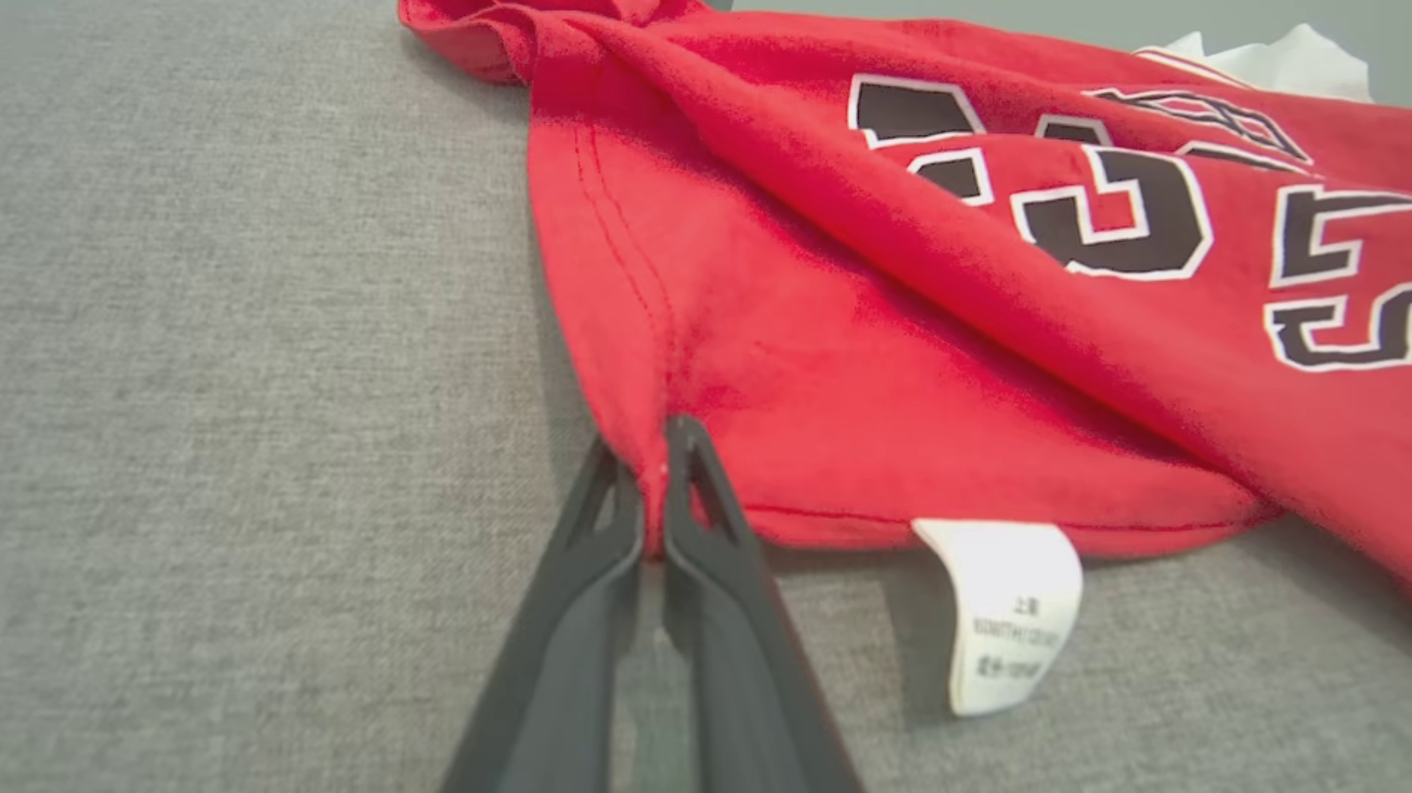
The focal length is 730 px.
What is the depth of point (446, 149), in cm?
17.8
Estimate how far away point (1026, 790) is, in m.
0.10
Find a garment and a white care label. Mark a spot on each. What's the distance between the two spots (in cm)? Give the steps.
Garment: pixel (1035, 279), depth ≈ 14.5 cm
White care label: pixel (1015, 569), depth ≈ 11.1 cm
Gap in the image plane ≈ 5.5 cm
Depth gap = 14.5 - 11.1 = 3.4 cm
Straight-line distance = √(gap in the image plane² + depth gap²) = √(5.5² + 3.4²) = 6.5 cm
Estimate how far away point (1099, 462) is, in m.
0.13
